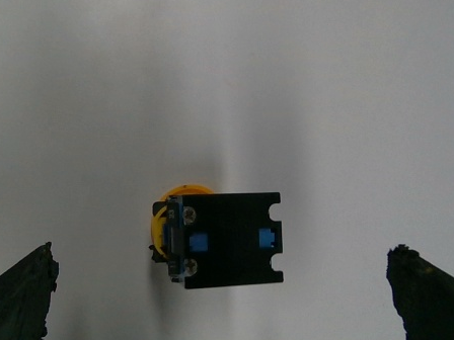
* **the yellow button located at (230, 239) depth from viewpoint:** 4.8 inches
* **the yellow button located at (230, 239) width, estimated:** 1.1 inches
